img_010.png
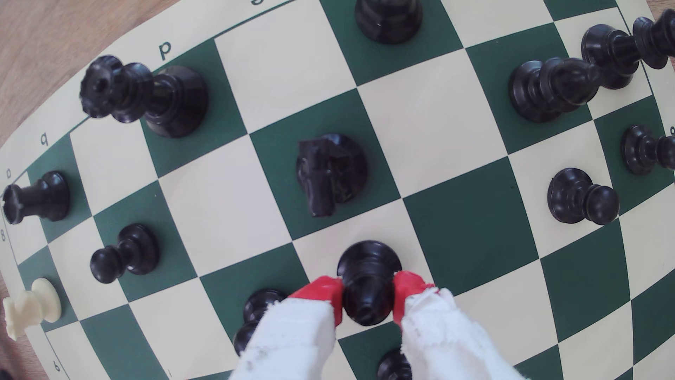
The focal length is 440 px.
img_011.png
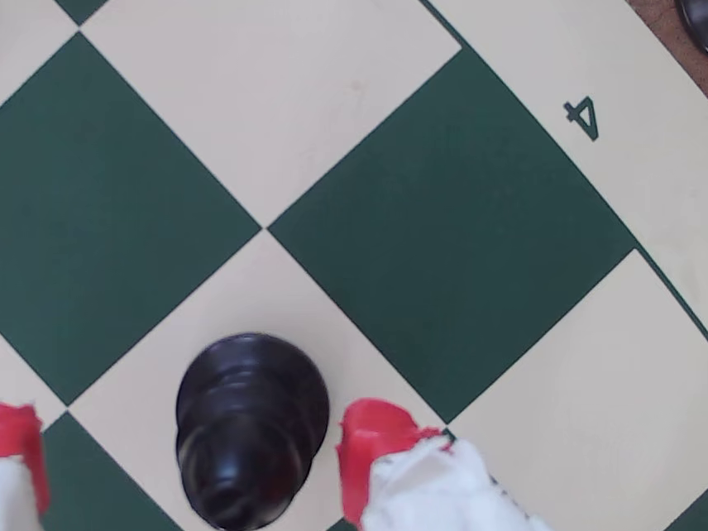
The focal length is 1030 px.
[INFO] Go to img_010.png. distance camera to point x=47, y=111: 5 inches
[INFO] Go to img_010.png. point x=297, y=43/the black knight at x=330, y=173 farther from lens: point x=297, y=43
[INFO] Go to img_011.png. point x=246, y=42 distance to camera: 5 inches
